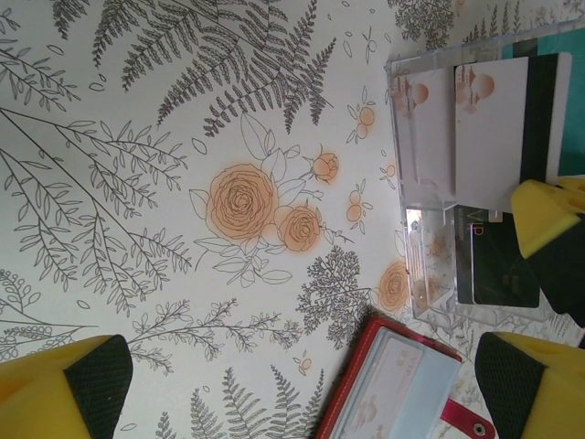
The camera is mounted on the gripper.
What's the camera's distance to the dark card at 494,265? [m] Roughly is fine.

0.26 metres

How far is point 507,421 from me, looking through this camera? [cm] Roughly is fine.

8 centimetres

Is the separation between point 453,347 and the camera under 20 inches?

yes

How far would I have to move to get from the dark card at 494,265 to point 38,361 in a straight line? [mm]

268 millimetres

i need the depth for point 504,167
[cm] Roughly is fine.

21 centimetres

